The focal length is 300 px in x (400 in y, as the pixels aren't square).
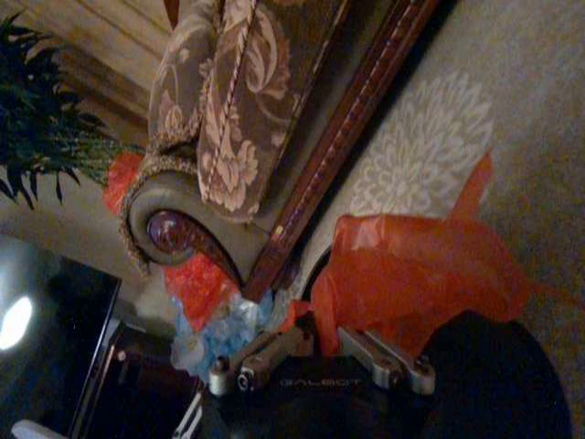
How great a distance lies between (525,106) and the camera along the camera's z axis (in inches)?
19.21

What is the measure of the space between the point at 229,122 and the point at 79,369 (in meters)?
1.94

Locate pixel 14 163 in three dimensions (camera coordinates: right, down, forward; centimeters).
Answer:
(-158.9, -26.3, 166.3)

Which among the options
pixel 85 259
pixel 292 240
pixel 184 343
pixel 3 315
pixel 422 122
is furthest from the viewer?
pixel 85 259

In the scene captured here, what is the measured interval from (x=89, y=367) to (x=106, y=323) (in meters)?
0.23

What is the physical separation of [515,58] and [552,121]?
137mm

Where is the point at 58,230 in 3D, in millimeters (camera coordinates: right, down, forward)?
(-1694, 29, 2104)

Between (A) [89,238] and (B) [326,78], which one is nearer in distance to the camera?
(B) [326,78]

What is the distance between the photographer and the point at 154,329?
230.7 centimetres

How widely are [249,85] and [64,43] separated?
219.2 cm

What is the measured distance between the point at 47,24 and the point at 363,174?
7.859 ft

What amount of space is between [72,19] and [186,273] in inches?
69.73

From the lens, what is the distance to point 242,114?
71.4 cm

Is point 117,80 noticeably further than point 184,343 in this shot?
Yes

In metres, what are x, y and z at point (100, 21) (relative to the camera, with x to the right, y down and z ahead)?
(-1.349, -1.054, 2.026)

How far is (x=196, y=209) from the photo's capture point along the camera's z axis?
945 mm

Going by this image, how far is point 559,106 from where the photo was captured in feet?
1.44

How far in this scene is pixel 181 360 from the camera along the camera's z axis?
1.34m

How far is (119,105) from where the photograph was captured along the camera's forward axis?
231.0 centimetres

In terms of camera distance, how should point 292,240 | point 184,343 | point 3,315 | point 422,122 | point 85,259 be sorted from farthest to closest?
1. point 85,259
2. point 3,315
3. point 184,343
4. point 292,240
5. point 422,122

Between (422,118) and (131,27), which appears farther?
(131,27)

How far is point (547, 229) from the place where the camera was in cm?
41.0

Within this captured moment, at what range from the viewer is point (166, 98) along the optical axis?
0.87 m
